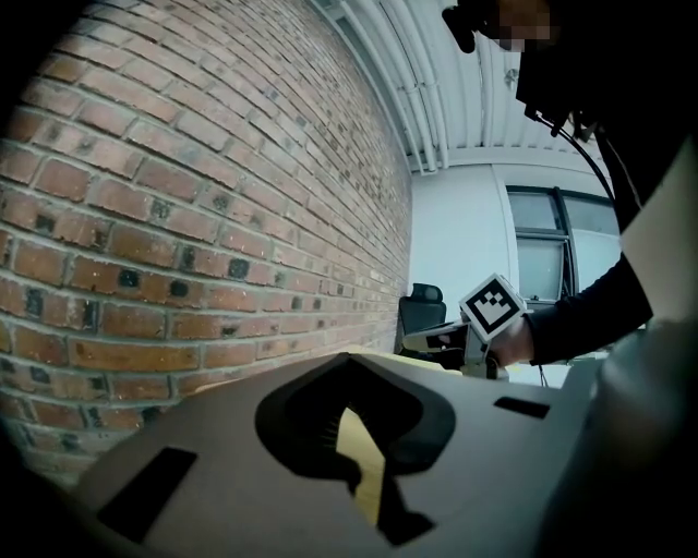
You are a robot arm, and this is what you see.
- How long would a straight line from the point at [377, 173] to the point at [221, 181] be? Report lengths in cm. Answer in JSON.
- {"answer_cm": 90.7}
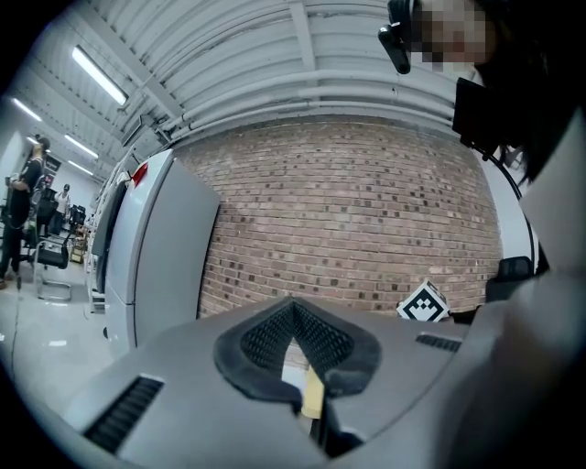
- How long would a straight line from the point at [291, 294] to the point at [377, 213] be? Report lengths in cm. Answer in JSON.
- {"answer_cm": 77.2}
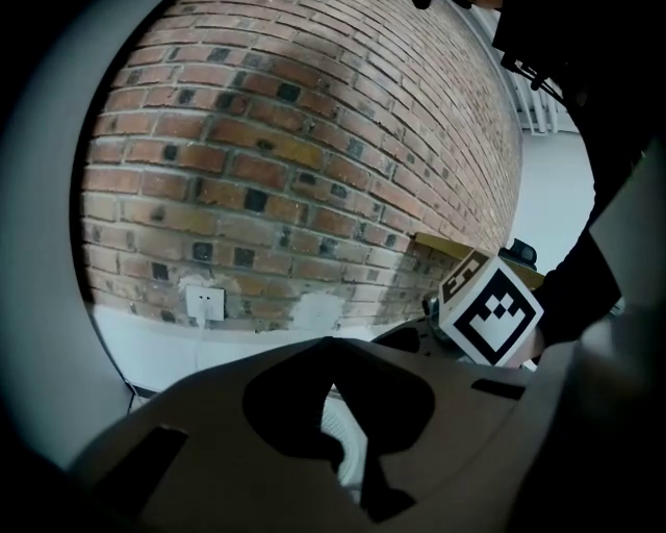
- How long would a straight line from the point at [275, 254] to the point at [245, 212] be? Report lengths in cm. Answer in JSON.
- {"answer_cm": 10.6}
